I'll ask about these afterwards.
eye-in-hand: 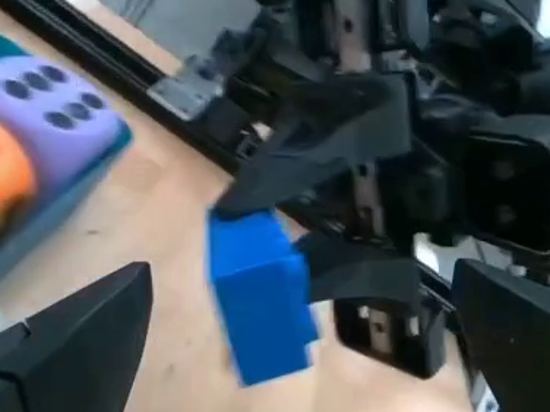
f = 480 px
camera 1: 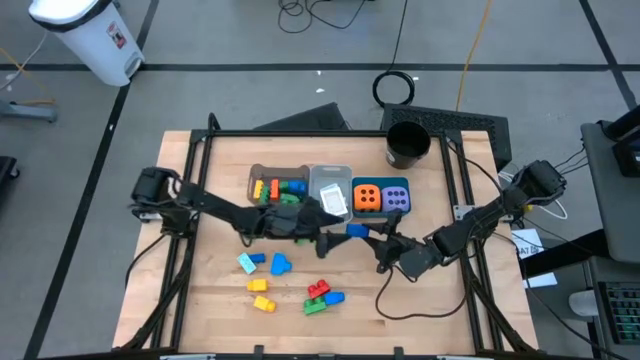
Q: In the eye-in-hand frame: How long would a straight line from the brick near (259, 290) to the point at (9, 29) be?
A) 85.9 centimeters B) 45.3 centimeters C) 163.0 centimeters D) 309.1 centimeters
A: B
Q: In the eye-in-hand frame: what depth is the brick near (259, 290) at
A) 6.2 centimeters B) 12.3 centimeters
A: B
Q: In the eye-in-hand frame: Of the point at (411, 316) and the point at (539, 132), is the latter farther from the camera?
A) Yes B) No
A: B
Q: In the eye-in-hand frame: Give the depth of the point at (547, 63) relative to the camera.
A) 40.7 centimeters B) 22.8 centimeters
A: B
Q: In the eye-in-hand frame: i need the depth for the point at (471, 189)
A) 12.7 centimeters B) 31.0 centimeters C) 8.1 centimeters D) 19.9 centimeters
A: D
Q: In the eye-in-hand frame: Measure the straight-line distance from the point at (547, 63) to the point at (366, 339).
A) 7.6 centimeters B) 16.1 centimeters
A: B
